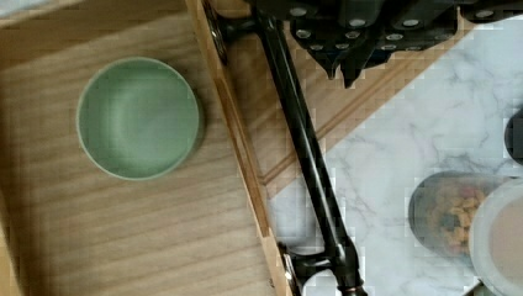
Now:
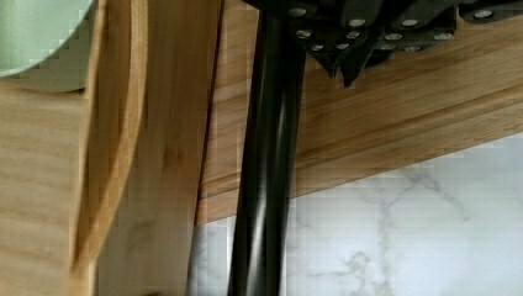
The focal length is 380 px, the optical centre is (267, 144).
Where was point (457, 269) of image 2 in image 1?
[388, 175]
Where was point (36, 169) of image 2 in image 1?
[154, 221]
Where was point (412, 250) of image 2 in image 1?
[365, 175]
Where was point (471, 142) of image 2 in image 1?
[371, 112]
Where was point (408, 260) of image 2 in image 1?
[365, 181]
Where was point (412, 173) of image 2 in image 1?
[350, 137]
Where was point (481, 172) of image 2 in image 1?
[381, 123]
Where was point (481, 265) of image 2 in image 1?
[398, 168]
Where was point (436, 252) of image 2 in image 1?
[376, 171]
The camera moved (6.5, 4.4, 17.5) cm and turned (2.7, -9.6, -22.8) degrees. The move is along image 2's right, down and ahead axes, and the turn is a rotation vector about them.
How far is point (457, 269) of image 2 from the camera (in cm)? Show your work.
Match in image 1: (388, 175)
Lens distortion: small
With the camera's turn undone = (388, 175) rotated by (-2.7, 9.6, 22.8) degrees = (435, 256)
Disparity in x = 435 - 457 = -22 px
Pixels from centre = 435 - 267 = 168 px
Depth = (focal length × move right - pixels from centre × move ahead) / disparity = (380 × 6.5 - 168 × 17.5) / (-22) = (2470 - 2940) / (-22) = -470 / (-22) = 21.4 cm
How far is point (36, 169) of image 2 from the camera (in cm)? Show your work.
Match in image 1: (154, 221)
Lens distortion: small
With the camera's turn undone = (154, 221) rotated by (-2.7, 9.6, 22.8) degrees = (195, 200)
Disparity in x = 195 - 36 = 159 px
Pixels from centre = 195 - 267 = -72 px
Depth = (focal length × move right - pixels from centre × move ahead) / disparity = (380 × 6.5 - (-72) × 17.5) / 159 = (2470 - (-1260)) / 159 = 3730 / 159 = 23.5 cm
